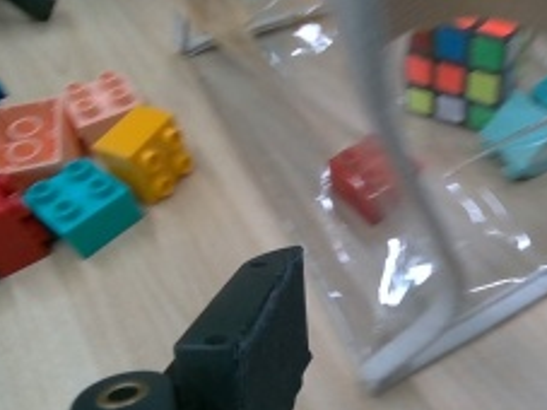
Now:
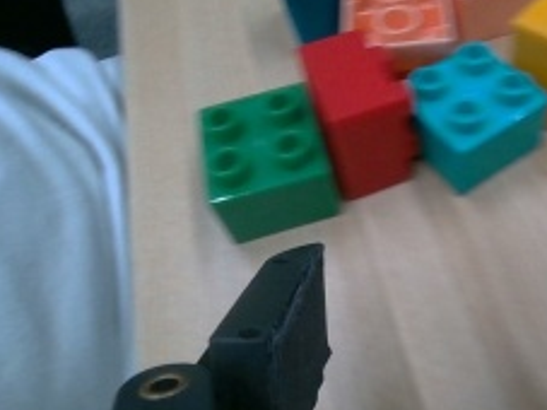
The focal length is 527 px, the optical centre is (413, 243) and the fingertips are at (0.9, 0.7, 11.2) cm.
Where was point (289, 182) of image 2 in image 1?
out of view
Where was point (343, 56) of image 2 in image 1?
out of view
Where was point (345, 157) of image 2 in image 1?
out of view
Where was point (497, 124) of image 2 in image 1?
[90, 211]
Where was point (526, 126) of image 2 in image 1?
[116, 208]
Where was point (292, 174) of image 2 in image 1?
out of view
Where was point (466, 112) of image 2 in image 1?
[63, 207]
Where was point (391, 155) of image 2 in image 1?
[24, 242]
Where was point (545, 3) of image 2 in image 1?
[113, 132]
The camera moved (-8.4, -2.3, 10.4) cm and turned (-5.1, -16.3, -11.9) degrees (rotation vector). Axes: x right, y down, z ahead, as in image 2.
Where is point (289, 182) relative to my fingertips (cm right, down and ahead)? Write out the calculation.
Match in image 1: out of view, so can't triangulate
Depth by eye ≈ 13.3 cm
Right of the camera = (x - centre x) × depth / focal length = (289 - 413) × 13.3 / 527 = -3.1 cm
Down from the camera = (y - centre y) × depth / focal length = (182 - 243) × 13.3 / 527 = -1.5 cm
From the fingertips = (right, down, depth) - fingertips = (-3.1, -1.5, 13.3) - (0.9, 0.7, 11.2) = (-4.0, -2.2, 2.1) cm
Between the fingers? no
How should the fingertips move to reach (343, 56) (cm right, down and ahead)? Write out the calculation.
Match in image 1: out of view, so can't triangulate
Depth by eye ≈ 13.8 cm
Right of the camera = (x - centre x) × depth / focal length = (343 - 413) × 13.8 / 527 = -1.8 cm
Down from the camera = (y - centre y) × depth / focal length = (56 - 243) × 13.8 / 527 = -4.9 cm
From the fingertips = (right, down, depth) - fingertips = (-1.8, -4.9, 13.8) - (0.9, 0.7, 11.2) = (-2.7, -5.6, 2.6) cm
Between the fingers? no
